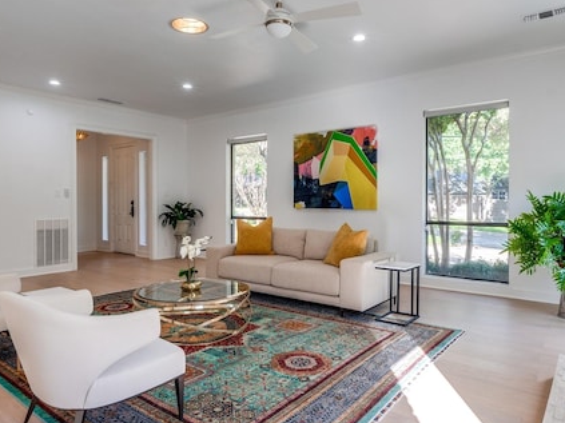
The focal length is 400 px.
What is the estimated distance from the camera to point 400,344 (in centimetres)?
316

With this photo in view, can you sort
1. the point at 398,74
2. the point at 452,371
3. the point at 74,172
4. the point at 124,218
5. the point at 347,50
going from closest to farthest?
the point at 452,371, the point at 347,50, the point at 398,74, the point at 74,172, the point at 124,218

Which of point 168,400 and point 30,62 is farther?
point 30,62

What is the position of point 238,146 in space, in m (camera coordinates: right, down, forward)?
(-0.84, -1.25, 7.59)

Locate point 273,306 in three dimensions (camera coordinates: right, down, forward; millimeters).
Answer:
(-101, 1041, 4350)

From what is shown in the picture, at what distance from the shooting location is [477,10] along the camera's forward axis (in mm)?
3459

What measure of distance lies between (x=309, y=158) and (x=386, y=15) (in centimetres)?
296

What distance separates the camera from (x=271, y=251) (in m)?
5.11

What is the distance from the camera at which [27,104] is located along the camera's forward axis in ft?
20.1

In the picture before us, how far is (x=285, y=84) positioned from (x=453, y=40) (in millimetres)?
2394

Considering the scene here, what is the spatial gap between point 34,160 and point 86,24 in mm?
3260

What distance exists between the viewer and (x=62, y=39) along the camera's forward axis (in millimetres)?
4161

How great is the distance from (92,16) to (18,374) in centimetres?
302

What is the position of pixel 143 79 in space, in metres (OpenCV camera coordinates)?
(-1.91, -1.82, 5.50)

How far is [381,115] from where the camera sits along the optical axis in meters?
5.61

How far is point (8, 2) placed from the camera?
338cm

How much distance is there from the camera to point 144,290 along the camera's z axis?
3.58m

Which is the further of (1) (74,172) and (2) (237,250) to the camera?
(1) (74,172)

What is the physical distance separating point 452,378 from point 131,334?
2028 millimetres

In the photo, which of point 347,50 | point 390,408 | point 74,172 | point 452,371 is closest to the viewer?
point 390,408

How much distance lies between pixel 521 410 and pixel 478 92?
12.6ft

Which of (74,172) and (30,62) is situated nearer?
(30,62)

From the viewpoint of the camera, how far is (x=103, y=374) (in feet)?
6.06
